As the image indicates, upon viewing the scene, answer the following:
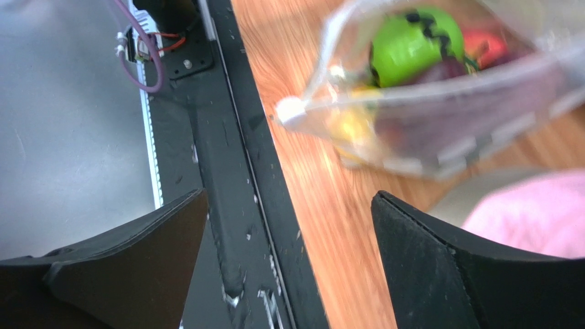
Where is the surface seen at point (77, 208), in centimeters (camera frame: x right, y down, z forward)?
(-28.6, 6.1, 39.4)

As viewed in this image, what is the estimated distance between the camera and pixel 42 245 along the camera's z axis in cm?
38.6

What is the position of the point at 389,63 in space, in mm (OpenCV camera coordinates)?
(82, -81, 238)

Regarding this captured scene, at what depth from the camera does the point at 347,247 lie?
32.2 cm

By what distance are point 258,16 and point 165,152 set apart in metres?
0.243

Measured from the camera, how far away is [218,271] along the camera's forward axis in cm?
33.3

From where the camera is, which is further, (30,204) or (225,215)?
(30,204)

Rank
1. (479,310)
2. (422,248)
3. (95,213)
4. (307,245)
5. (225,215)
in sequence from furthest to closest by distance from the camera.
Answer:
(95,213)
(225,215)
(307,245)
(422,248)
(479,310)

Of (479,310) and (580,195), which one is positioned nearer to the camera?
(479,310)

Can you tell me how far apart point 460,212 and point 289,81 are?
25.7 centimetres

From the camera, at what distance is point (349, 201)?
33.7cm

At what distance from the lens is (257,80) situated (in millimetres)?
408

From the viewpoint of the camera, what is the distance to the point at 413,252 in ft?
0.326

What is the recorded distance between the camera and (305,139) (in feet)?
1.209

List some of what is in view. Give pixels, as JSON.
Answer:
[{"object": "bag", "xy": [439, 103]}]

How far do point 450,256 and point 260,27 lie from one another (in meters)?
0.431

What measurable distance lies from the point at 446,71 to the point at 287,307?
27.4 cm

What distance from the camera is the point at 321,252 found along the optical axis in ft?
1.065
